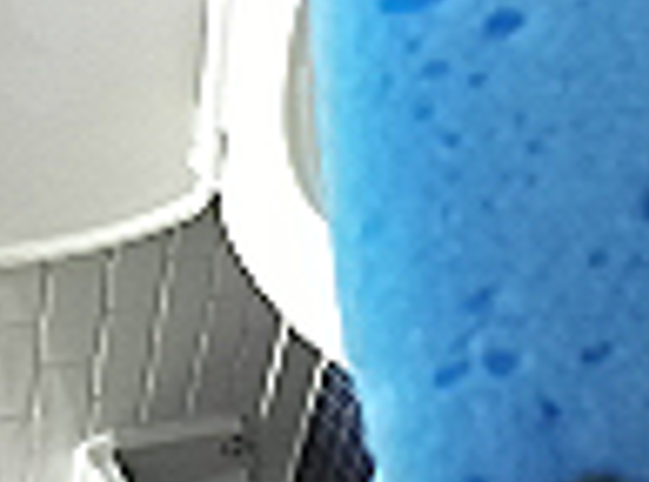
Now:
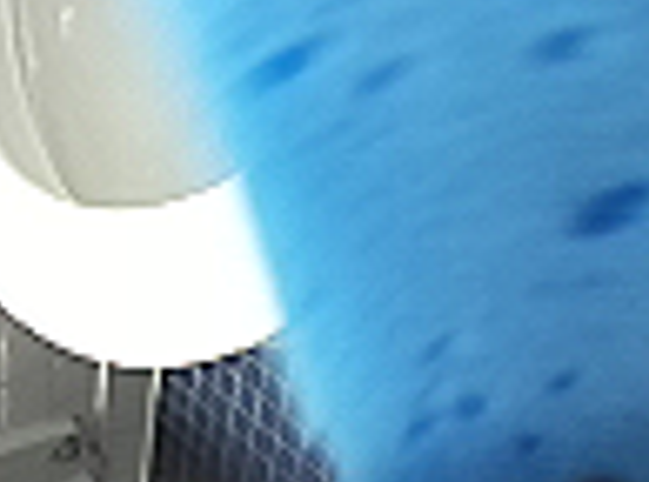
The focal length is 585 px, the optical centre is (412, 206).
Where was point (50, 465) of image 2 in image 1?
[218, 457]
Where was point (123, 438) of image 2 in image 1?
[277, 445]
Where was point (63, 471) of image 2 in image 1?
[227, 466]
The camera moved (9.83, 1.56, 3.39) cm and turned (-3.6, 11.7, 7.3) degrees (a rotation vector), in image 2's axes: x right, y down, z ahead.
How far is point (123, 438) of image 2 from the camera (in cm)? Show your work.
In image 1: (277, 445)
Lens distortion: small
With the camera's turn undone = (277, 445) rotated by (3.6, -11.7, -7.3) degrees = (180, 441)
Disparity in x = 180 - 123 = 57 px
Pixels from centre = 180 - 412 = -232 px
Depth = (focal length · move right - pixels from centre · move ahead) / disparity = (585 · 9.83 - (-232) · 3.39) / 57 = (5750.55 - (-786.48)) / 57 = 6537.03 / 57 = 114.7 cm
